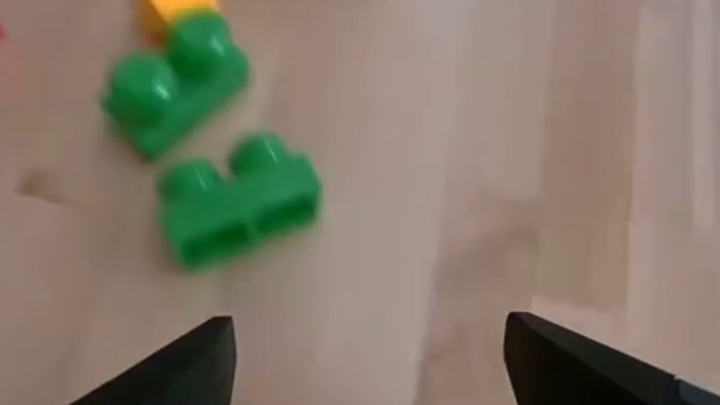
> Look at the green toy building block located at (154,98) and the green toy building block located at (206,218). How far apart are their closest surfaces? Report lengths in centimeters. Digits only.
1.6
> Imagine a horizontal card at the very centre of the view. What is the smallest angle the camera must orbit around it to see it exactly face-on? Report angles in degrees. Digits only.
25
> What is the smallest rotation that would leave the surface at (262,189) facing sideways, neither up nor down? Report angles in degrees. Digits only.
85
